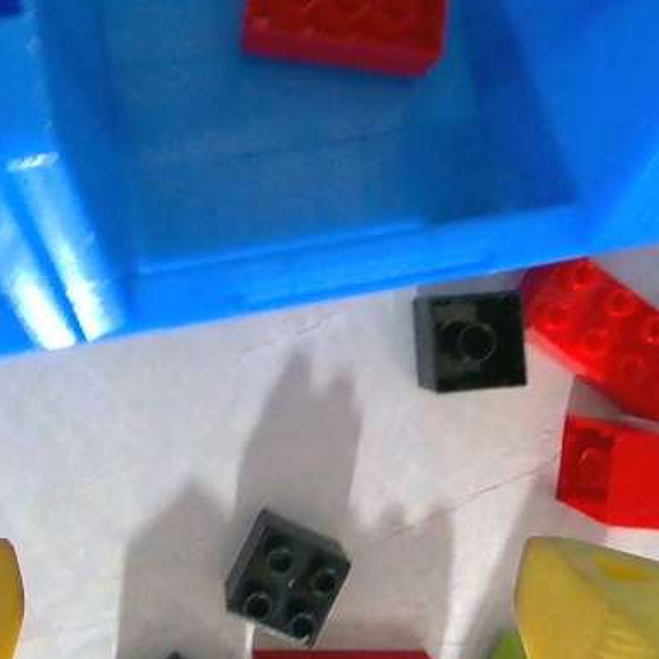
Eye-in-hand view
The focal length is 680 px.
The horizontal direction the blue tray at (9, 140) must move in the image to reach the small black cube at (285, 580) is right.
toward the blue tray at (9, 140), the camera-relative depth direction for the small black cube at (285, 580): closer
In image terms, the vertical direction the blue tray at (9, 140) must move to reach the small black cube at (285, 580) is down.
